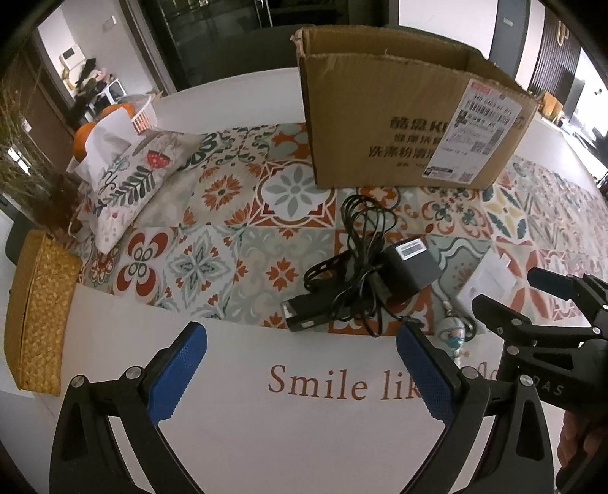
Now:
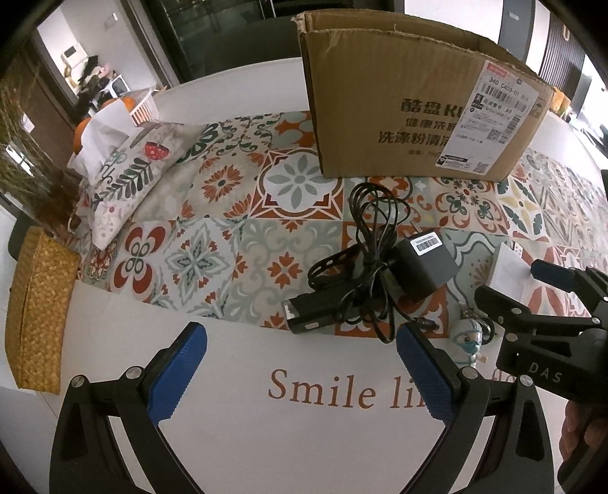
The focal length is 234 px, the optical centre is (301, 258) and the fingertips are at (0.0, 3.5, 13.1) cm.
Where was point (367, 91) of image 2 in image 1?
[359, 110]
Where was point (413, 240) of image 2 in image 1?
[399, 246]
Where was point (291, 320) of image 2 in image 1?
[289, 318]
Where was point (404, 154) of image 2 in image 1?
[393, 167]
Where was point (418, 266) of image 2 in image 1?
[404, 270]
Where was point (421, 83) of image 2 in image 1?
[408, 101]
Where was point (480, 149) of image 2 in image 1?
[465, 160]
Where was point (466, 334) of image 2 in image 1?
[449, 331]
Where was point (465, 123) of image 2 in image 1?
[450, 137]
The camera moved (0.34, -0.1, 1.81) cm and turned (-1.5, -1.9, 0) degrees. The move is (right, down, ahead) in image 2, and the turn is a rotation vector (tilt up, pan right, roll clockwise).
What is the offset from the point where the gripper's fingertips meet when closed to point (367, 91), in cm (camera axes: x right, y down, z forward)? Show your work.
Match in image 1: (359, 110)
Lens distortion: too large to triangulate
Depth by eye ≈ 13.1 cm
Right of the camera ≈ 4.7 cm
Down from the camera ≈ -11.9 cm
From the fingertips = (right, down, depth) − fingertips = (4.7, -11.9, 13.1) − (0.0, 3.5, 13.1) = (4.7, -15.4, 0.0) cm
Between the fingers? no
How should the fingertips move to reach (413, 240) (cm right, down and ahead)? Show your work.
Match in image 1: (399, 246)
Lens distortion: small
Without the rotation = (399, 246) rotated by (1.5, 1.9, 0) degrees = (408, 240)
Shift in x = 408 − 413 = -5 px, too small to triangulate
Depth by eye ≈ 14.7 cm
Right of the camera ≈ 7.6 cm
Down from the camera ≈ -1.2 cm
From the fingertips = (right, down, depth) − fingertips = (7.6, -1.2, 14.7) − (0.0, 3.5, 13.1) = (7.6, -4.7, 1.6) cm
Between the fingers? no
